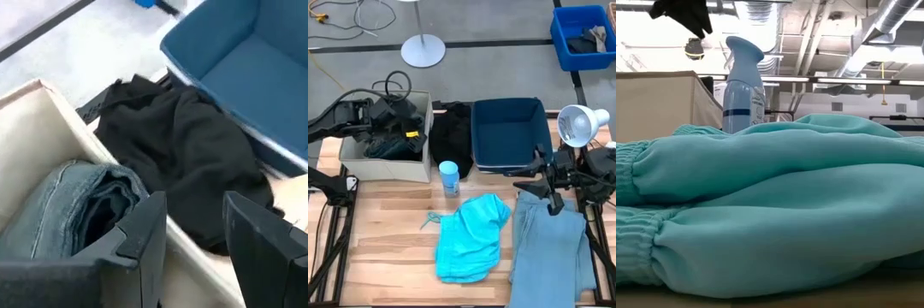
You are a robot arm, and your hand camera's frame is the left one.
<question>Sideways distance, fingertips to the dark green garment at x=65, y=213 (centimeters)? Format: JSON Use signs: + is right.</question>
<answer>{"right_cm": -7.9}</answer>
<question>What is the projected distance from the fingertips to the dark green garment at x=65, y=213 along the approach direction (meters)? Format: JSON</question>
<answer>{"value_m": 0.060}</answer>
